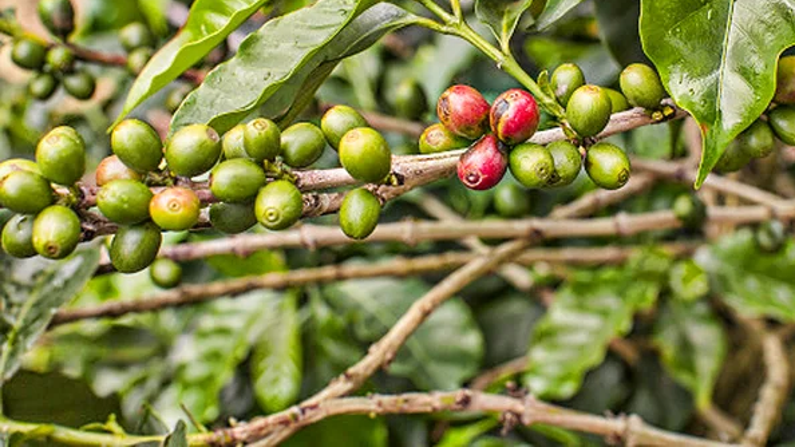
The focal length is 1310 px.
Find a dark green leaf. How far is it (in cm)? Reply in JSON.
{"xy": [794, 284], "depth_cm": 49.6}
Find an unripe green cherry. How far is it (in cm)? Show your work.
Position in the image: (62, 155)
Edges: (59, 126), (64, 184)
Size in pixels = √((64 - 59)² + (184 - 126)²) = 58 px
Actual size ≈ 1.3 cm
Depth = focal length × actual size / size in pixels = 1310 × 1.3 / 58 = 29.4 cm
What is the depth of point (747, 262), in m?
0.503
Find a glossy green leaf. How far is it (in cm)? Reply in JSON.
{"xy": [224, 16], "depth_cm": 33.5}
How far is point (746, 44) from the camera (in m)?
0.299
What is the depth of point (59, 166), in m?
0.297
